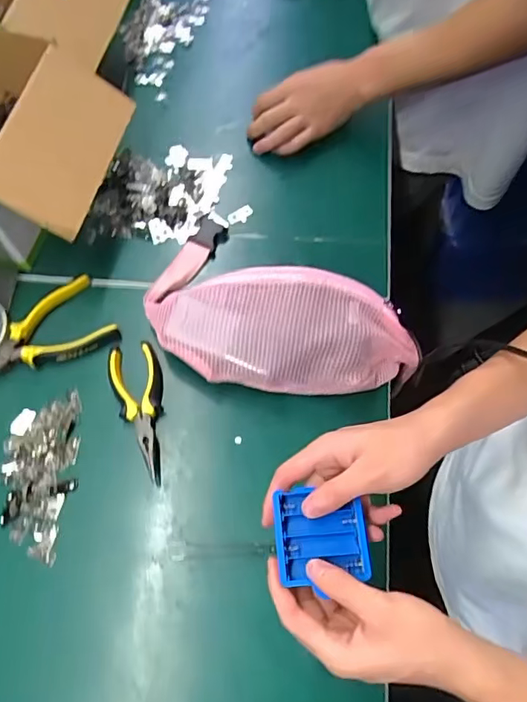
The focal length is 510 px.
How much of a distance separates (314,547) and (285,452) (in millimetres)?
172

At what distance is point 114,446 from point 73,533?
0.098 meters

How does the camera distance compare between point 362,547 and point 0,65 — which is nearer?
point 362,547

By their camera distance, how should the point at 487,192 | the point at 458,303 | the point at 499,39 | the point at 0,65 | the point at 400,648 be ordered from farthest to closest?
the point at 458,303
the point at 487,192
the point at 0,65
the point at 499,39
the point at 400,648

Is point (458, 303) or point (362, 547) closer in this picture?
point (362, 547)

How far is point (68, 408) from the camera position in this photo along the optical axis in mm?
546

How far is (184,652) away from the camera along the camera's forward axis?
1.440 feet

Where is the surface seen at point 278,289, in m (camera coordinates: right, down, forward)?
(0.014, -0.059, 0.534)

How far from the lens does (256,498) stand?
0.507 m

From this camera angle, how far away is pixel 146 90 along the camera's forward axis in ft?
2.431

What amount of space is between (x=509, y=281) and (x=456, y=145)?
2.200 ft

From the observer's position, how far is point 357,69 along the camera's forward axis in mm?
620

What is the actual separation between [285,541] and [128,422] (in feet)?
0.801

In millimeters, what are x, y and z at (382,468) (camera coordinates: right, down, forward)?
(82, 84, 354)

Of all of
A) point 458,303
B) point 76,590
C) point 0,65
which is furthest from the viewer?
point 458,303

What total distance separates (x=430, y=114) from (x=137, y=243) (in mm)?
415

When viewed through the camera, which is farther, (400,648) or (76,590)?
(76,590)

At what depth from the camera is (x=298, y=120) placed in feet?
2.115

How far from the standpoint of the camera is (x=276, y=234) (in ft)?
2.095

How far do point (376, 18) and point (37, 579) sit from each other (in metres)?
0.761

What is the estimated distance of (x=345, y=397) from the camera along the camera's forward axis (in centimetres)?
54.0

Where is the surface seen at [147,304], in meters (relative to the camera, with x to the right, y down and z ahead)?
(-0.129, -0.047, 0.570)

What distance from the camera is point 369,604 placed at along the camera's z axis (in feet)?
1.066
